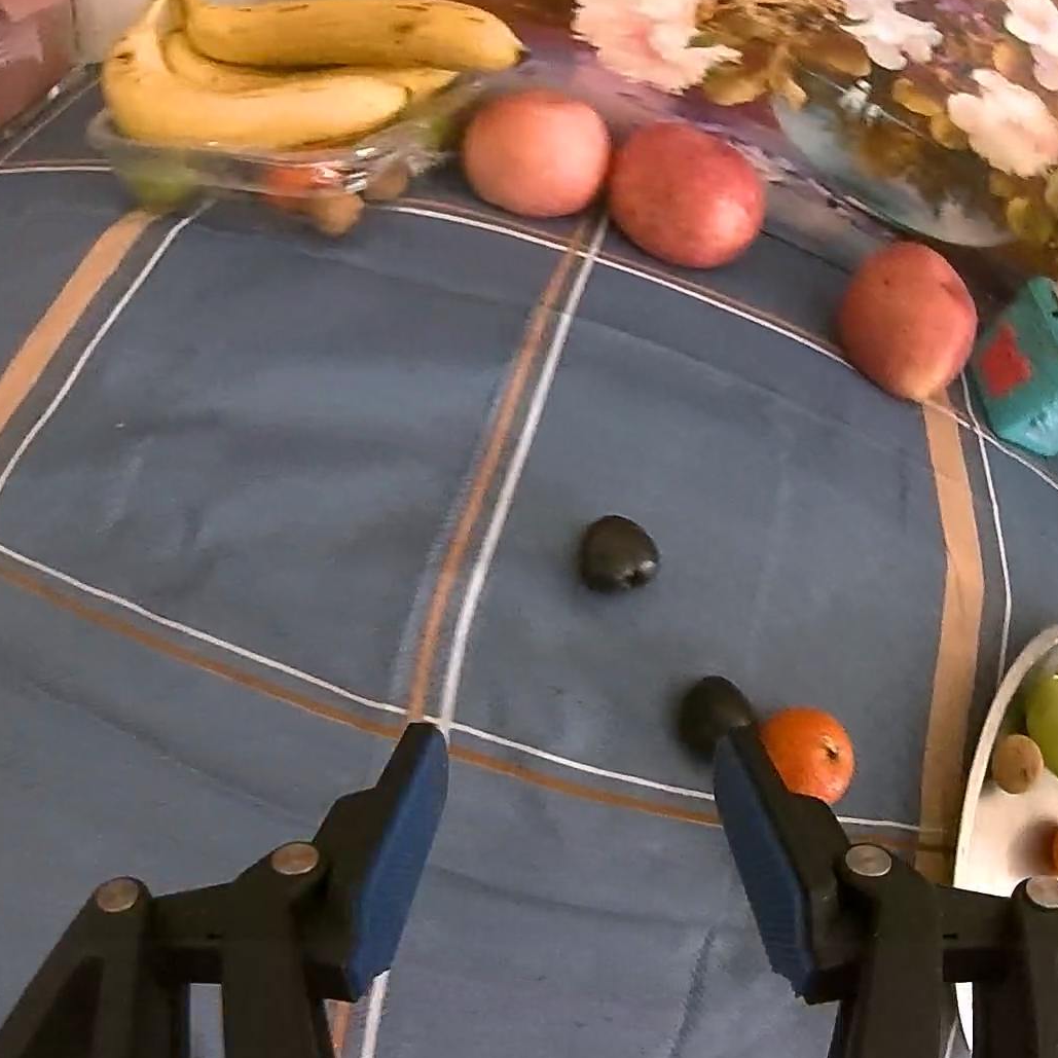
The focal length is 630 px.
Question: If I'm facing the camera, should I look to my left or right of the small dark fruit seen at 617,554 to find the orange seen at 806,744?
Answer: left

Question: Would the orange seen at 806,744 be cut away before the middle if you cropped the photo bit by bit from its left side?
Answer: no

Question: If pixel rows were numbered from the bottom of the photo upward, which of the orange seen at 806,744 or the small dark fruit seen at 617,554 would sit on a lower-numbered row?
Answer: the orange

